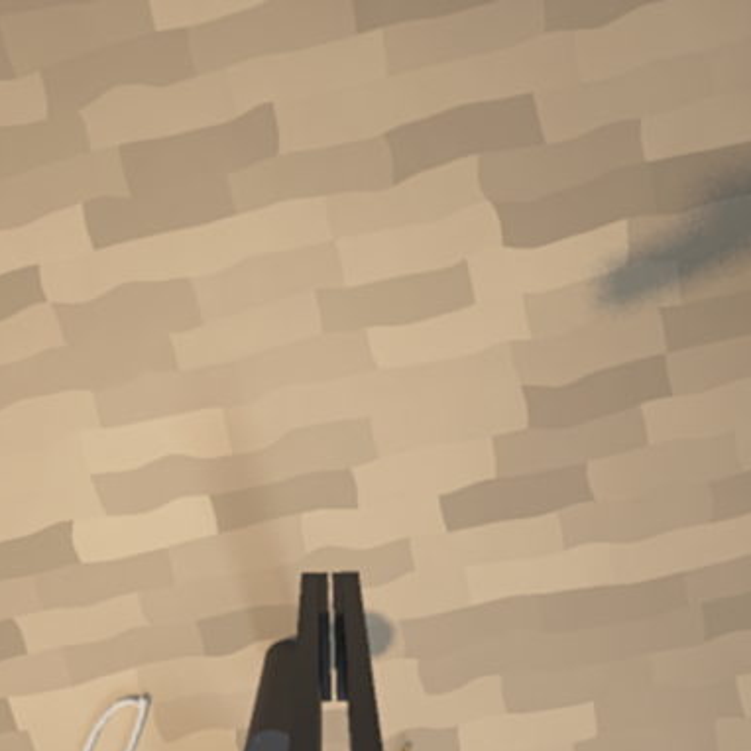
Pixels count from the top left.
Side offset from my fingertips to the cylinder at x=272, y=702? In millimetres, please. left: 28
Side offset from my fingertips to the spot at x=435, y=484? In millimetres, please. right: 65
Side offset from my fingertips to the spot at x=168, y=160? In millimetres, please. left: 86
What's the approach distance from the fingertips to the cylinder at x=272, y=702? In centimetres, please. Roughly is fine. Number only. 13
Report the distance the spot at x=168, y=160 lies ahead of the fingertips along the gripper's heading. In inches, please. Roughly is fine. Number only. 8
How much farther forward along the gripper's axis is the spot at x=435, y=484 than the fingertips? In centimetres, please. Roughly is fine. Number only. 19
